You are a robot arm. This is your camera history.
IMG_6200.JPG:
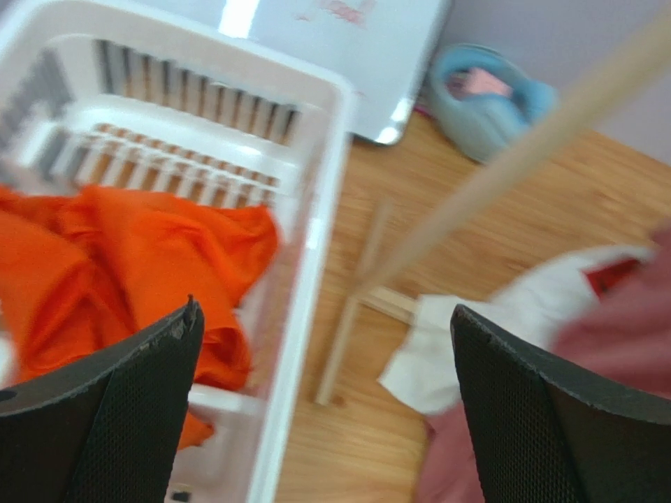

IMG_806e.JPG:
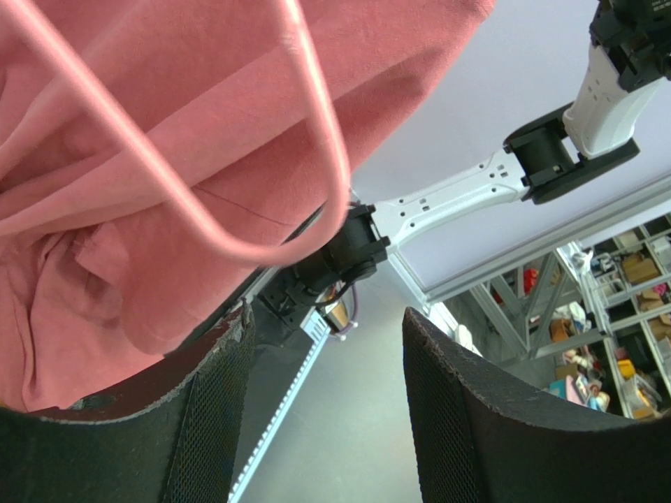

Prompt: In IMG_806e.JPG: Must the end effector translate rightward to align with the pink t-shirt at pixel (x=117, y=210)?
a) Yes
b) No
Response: b) No

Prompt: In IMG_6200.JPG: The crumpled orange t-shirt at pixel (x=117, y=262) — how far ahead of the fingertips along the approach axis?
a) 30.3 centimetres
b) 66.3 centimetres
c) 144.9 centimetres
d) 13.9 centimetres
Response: d) 13.9 centimetres

